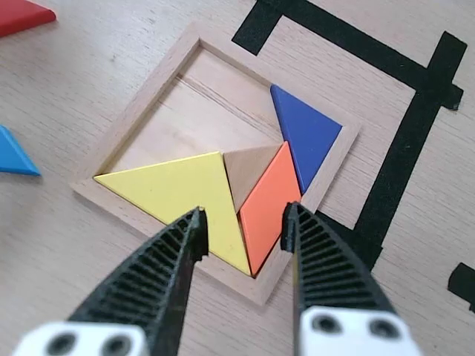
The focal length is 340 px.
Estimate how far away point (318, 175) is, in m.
0.191
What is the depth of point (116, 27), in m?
0.207
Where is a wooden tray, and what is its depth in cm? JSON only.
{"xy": [142, 111], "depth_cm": 19.0}
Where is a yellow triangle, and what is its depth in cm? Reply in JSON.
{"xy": [182, 194], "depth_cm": 18.1}
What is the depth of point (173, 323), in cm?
8.9
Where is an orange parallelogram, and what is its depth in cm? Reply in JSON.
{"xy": [269, 208], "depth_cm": 18.4}
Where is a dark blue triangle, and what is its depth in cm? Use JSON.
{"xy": [308, 133], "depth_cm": 19.7}
